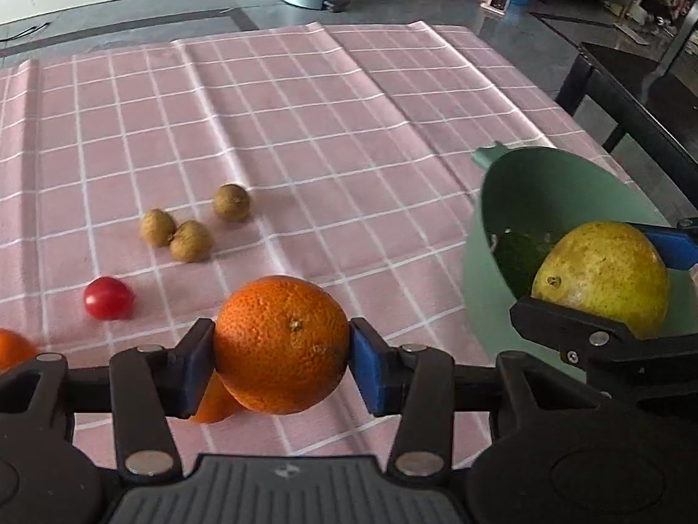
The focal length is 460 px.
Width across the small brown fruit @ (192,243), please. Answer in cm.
Approx. 2.7 centimetres.
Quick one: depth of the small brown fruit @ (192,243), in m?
Approx. 0.288 metres.
